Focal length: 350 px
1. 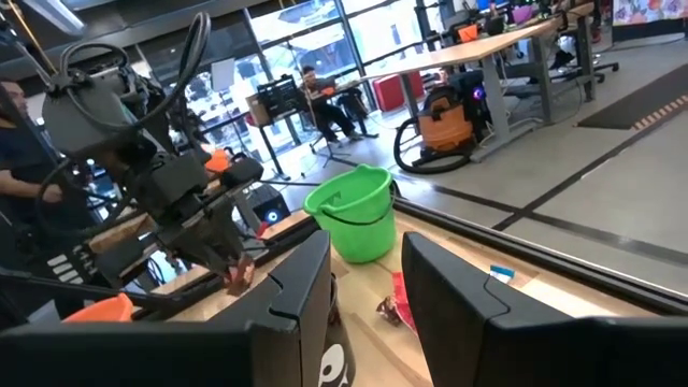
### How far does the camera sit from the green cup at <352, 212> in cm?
57 cm.

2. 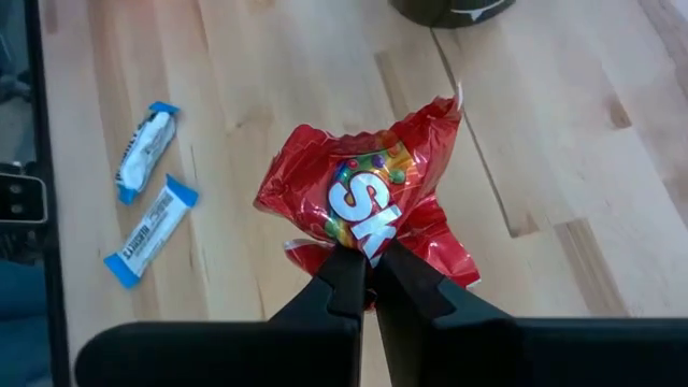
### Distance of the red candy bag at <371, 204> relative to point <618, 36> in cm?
23 cm.

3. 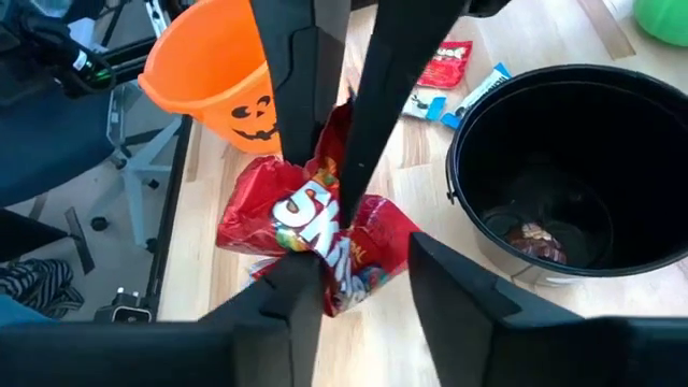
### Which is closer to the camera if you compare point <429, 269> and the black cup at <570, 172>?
Point <429, 269>.

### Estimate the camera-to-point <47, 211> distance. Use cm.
183 cm.

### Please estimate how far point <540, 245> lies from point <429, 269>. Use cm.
19 cm.

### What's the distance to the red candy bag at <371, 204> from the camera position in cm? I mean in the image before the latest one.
8 cm.

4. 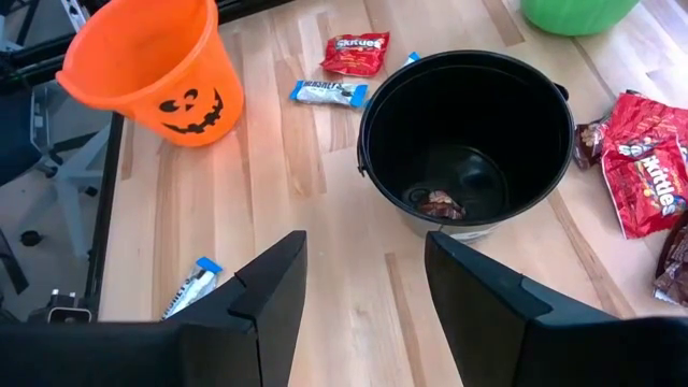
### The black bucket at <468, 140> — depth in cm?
36 cm.

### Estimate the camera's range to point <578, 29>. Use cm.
37 cm.

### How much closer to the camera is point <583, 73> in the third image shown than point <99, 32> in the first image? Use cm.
398 cm.

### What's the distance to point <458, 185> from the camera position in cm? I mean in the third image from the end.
23 cm.

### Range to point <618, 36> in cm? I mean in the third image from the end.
22 cm.

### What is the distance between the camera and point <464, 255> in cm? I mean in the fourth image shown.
9 cm.

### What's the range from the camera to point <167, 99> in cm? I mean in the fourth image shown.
34 cm.

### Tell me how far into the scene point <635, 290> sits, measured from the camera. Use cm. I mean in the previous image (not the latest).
27 cm.

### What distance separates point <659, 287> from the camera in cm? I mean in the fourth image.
27 cm.

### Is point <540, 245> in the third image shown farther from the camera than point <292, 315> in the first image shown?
Yes.

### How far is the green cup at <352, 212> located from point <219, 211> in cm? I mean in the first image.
25 cm.

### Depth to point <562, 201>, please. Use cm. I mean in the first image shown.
211 cm.

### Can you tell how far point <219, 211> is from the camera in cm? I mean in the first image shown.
36 cm.

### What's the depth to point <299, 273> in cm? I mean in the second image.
25 cm.

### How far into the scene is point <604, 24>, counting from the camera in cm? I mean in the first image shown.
447 cm.

